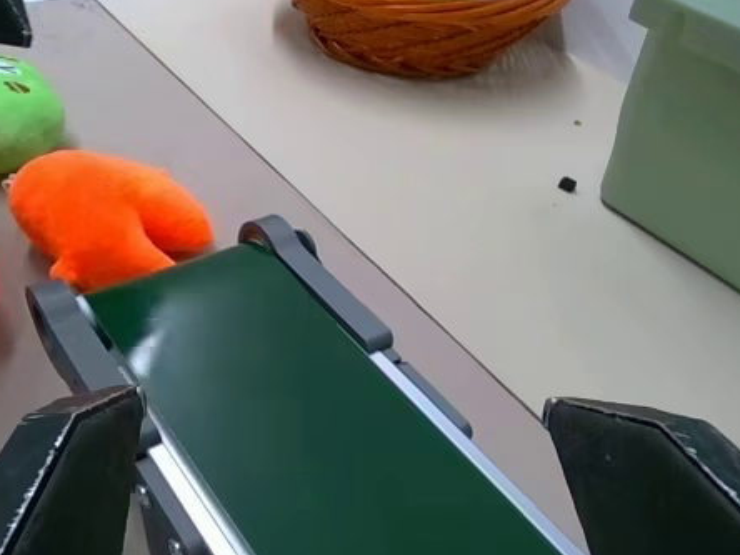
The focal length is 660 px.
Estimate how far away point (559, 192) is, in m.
0.488
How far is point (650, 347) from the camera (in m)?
0.379
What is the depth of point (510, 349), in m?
0.368
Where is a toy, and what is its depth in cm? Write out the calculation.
Location: (104, 214)
Edges: (31, 241), (175, 183)
Apparent span = √((175 - 31)² + (241 - 183)²) = 155 px
Physical span ≈ 8.3 cm
Distance = focal length × physical span / apparent span = 660 × 8.3 / 155 = 35.3 cm
